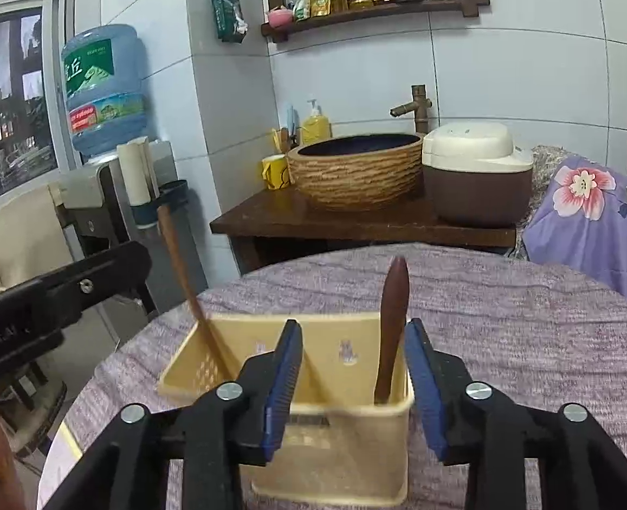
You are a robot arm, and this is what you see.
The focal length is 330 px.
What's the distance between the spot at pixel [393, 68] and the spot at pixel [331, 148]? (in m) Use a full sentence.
As the crow flies, the spot at pixel [393, 68] to the spot at pixel [331, 148] is 0.341 m.
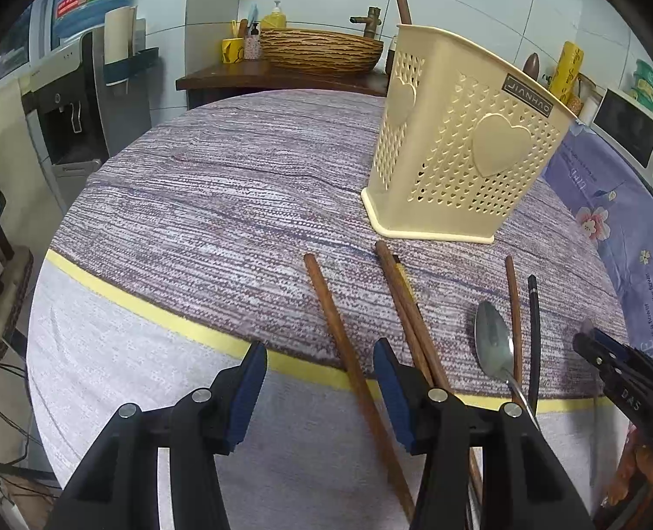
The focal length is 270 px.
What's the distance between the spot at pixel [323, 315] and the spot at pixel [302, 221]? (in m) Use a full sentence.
As the crow flies, the spot at pixel [323, 315] to the spot at pixel [302, 221] is 0.079 m.
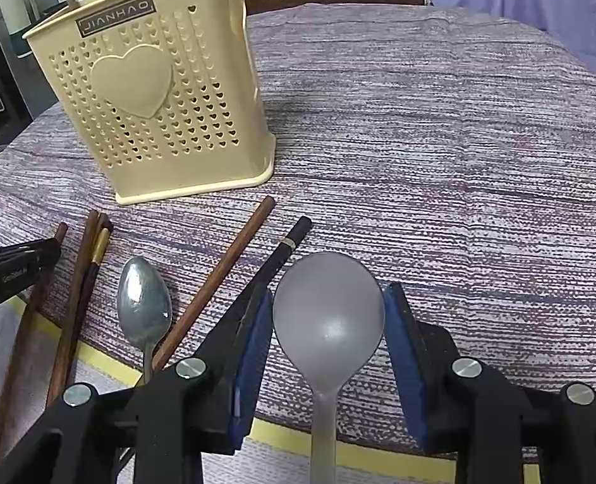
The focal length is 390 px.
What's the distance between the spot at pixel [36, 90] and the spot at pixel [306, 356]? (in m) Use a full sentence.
As the crow flies, the spot at pixel [36, 90] to the spot at pixel [306, 356] is 1.073 m.
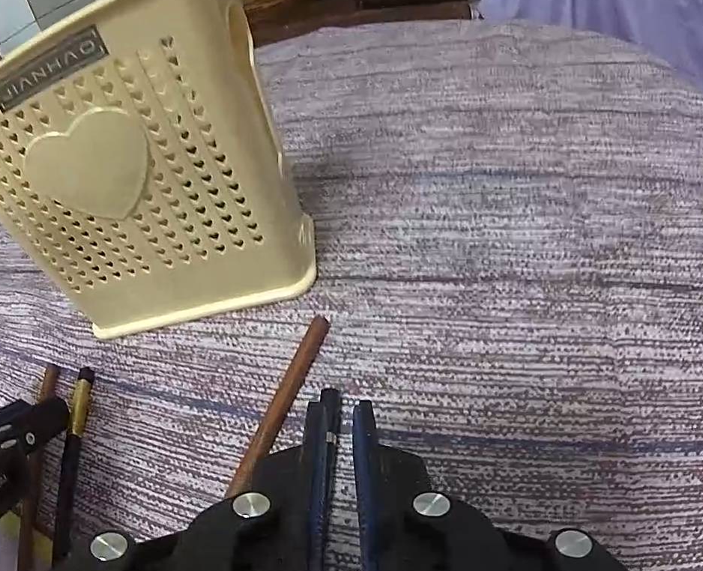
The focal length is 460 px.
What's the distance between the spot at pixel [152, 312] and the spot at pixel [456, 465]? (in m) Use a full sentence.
As the crow flies, the spot at pixel [152, 312] to the spot at pixel [456, 465] is 0.165 m.
